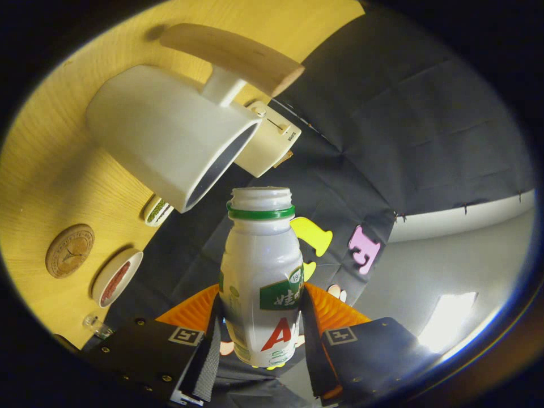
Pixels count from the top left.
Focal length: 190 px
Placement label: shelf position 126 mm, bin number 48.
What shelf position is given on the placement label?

126 mm

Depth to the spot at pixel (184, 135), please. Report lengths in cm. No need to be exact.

approx. 6cm

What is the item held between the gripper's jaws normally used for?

Holding a drink

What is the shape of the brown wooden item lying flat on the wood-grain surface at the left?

It is round and flat, like a disc.

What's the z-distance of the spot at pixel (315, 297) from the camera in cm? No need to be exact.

approx. 11cm

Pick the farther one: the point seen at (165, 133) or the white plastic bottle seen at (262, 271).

the white plastic bottle

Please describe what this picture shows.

A robotic gripper holds an open white bottle near a white vessel with a wooden handle, with a wood-grain surface, dark sheeting and several small objects around them.

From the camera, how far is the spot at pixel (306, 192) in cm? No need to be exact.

approx. 102cm

